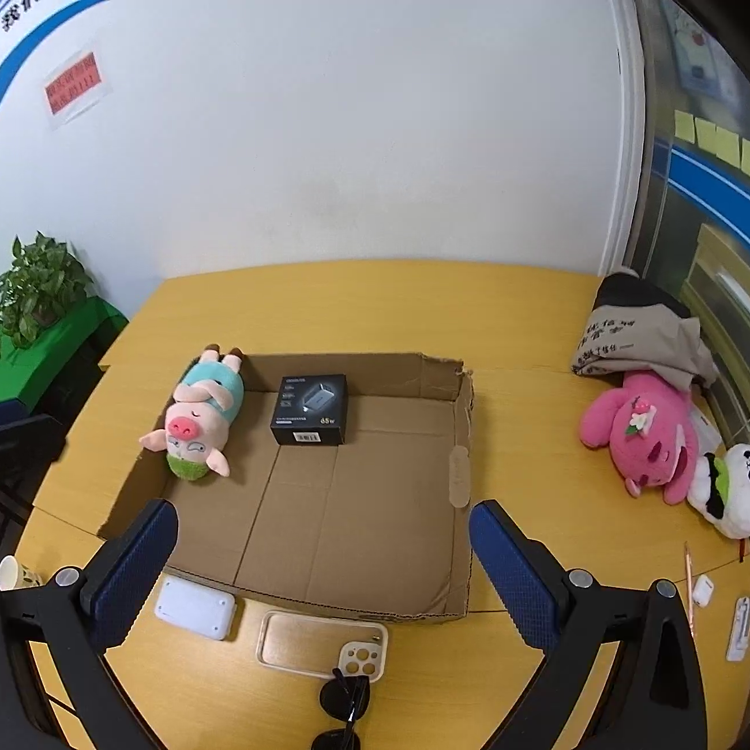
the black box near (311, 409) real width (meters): 0.103
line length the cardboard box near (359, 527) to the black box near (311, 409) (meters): 0.175
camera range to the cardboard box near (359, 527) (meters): 0.420
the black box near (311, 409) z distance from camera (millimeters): 497
